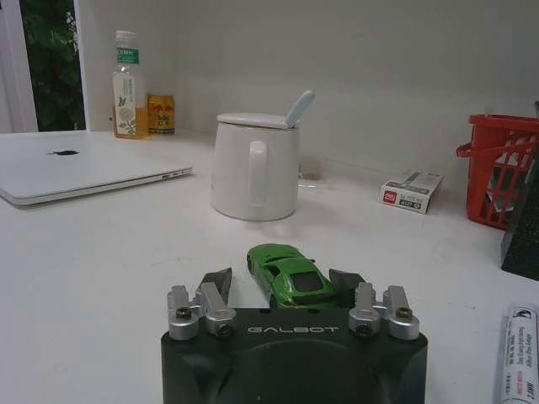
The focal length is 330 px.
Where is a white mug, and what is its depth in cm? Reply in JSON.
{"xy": [255, 166], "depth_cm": 27.8}
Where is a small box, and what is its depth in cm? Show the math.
Pixel: (410, 190)
Edge pixels: (385, 182), (432, 195)
Apparent span = sqrt((432 - 385)^2 + (195 - 182)^2) = 49 px
True span: about 5.7 cm
Distance from the camera = focal length * true span / apparent span = 330 * 5.7 / 49 = 38.4 cm
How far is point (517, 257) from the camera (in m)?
0.263
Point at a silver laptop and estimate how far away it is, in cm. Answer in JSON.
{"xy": [76, 164], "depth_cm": 42.2}
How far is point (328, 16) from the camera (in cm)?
58.5
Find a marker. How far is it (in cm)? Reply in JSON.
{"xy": [517, 354], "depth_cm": 16.6}
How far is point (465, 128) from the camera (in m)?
0.494
